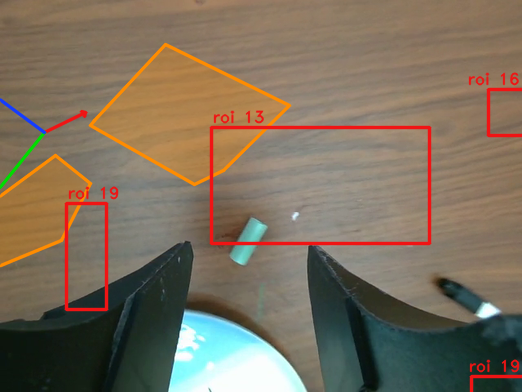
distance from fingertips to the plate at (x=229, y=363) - 11 centimeters
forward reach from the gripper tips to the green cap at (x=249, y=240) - 4 centimeters
